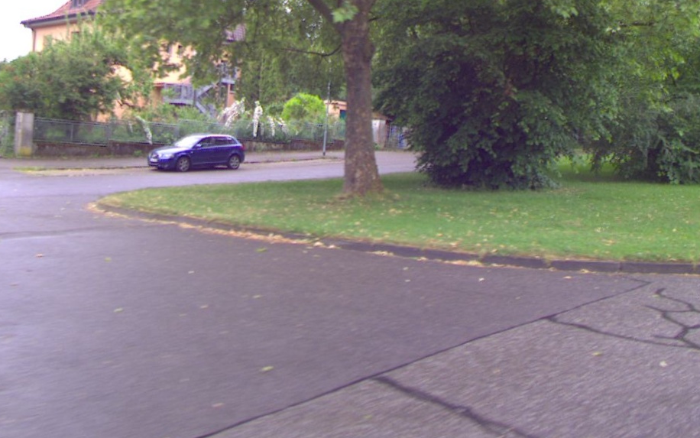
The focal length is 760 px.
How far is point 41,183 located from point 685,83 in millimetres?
20626

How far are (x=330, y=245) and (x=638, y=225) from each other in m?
4.60

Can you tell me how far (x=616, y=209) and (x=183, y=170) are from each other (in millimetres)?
18693

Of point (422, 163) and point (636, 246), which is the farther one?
point (422, 163)

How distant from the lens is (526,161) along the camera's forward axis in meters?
18.4

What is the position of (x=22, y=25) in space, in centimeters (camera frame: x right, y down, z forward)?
(-2181, -1233, 4765)

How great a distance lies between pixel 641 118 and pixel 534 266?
1472 cm

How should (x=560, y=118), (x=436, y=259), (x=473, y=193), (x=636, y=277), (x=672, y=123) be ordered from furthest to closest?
(x=672, y=123) > (x=560, y=118) > (x=473, y=193) > (x=436, y=259) > (x=636, y=277)

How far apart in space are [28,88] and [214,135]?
7.65 meters

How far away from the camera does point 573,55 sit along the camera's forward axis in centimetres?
1723

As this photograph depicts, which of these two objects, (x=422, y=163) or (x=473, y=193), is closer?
(x=473, y=193)

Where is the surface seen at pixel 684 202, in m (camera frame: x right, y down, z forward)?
(6.34, -0.34, 15.40)

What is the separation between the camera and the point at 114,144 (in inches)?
1266

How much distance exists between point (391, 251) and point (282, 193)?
274 inches

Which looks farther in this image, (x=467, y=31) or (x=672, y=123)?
(x=672, y=123)

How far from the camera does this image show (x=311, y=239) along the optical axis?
11.4m

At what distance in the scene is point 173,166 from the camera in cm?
2875

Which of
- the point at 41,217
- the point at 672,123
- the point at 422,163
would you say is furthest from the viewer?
the point at 672,123

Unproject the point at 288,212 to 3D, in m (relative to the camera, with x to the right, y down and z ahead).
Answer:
(-1.12, -0.11, 13.57)

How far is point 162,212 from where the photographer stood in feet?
47.2

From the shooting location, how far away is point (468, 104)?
70.1 feet

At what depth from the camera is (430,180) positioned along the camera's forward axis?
21.0 metres

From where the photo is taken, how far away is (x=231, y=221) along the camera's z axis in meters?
13.0
